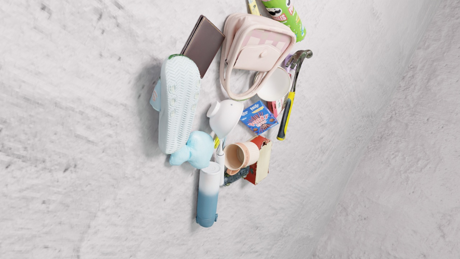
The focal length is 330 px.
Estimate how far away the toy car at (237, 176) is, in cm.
112.5
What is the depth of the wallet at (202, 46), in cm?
78.6
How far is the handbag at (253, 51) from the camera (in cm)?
89.2
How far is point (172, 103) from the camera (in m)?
0.705
